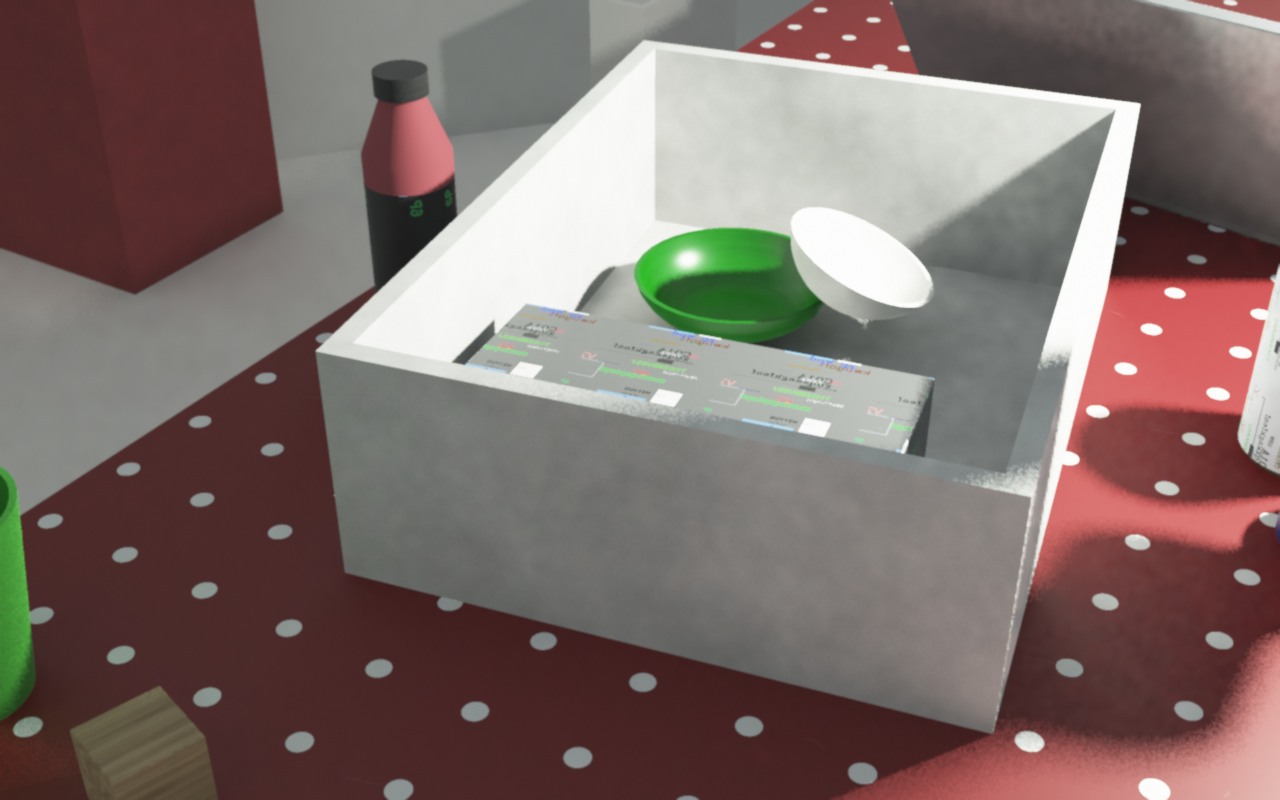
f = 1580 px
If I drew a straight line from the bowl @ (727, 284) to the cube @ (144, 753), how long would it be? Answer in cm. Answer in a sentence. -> From the bowl @ (727, 284) to the cube @ (144, 753) it is 47.8 centimeters.
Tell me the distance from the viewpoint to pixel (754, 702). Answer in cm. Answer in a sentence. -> Seen from the camera, pixel (754, 702) lies at a depth of 65.9 centimeters.
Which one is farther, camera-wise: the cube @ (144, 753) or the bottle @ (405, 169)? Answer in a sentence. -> Out of the cube @ (144, 753) and the bottle @ (405, 169), the one further from the camera is the bottle.
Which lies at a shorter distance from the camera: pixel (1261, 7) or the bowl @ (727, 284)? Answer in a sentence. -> Of the bowl @ (727, 284) and pixel (1261, 7), the one nearer the lens is the bowl @ (727, 284).
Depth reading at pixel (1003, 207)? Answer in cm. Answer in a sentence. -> Looking through the camera, pixel (1003, 207) is about 94.2 centimeters away.
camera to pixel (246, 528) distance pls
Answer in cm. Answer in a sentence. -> The estimated depth of pixel (246, 528) from the camera is 76.0 centimeters.
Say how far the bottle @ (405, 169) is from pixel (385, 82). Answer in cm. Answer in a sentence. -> The actual distance between the bottle @ (405, 169) and pixel (385, 82) is close to 4.7 centimeters.
